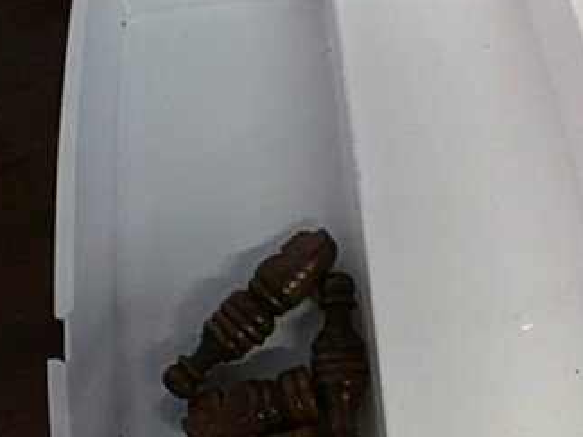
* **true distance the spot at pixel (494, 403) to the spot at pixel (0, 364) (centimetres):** 15.9
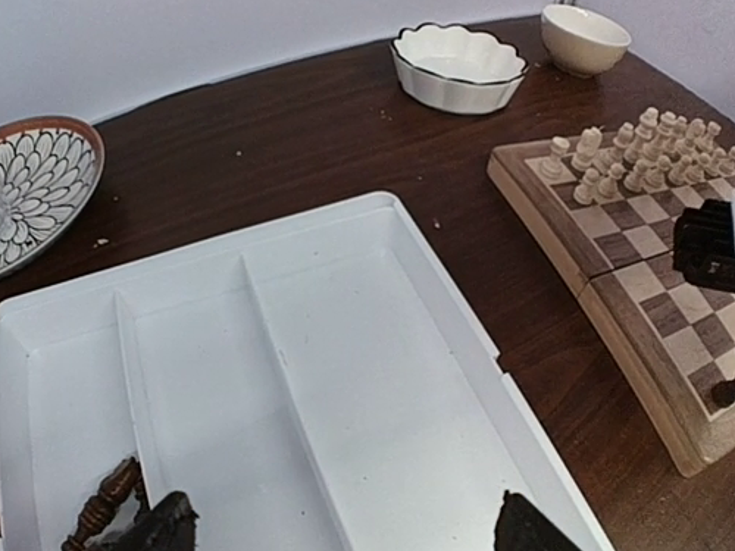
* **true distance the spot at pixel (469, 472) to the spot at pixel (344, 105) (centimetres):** 35.5
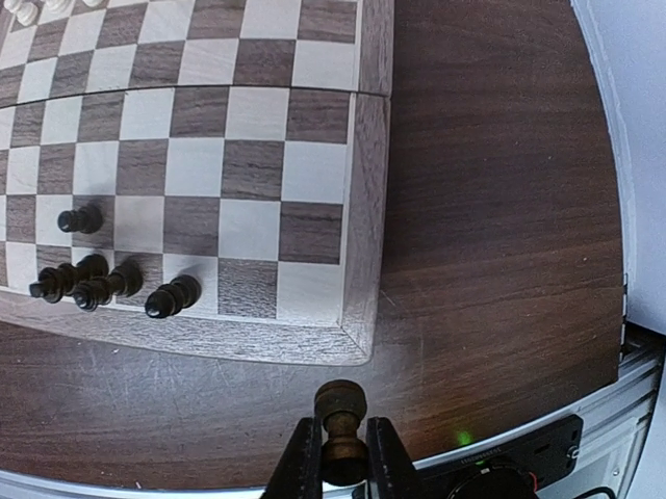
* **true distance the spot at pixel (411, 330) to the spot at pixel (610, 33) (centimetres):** 31.1
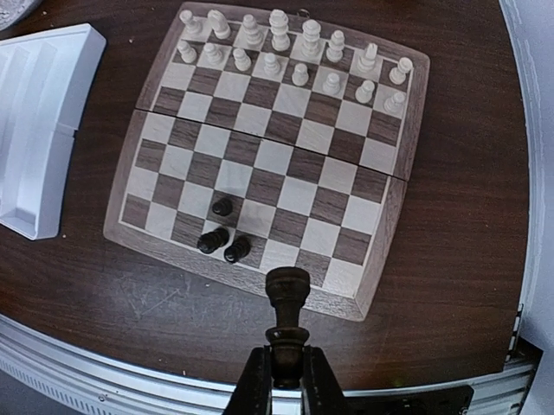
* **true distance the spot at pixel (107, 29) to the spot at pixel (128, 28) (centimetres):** 3.8
